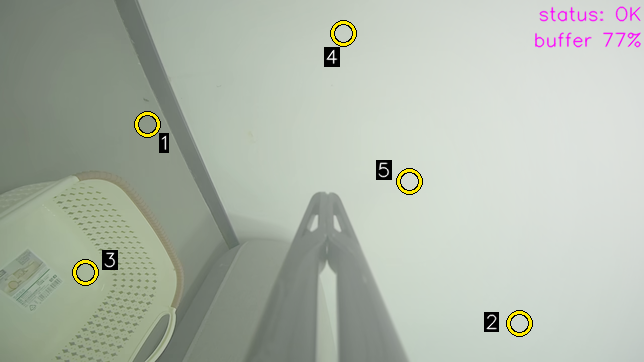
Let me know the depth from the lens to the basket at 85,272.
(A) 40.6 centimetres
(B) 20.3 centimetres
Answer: A
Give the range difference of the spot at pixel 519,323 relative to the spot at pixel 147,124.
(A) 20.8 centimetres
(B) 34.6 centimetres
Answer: B
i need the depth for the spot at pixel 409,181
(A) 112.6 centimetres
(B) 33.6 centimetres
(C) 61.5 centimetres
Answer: C
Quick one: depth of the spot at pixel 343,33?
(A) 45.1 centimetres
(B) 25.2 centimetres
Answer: A
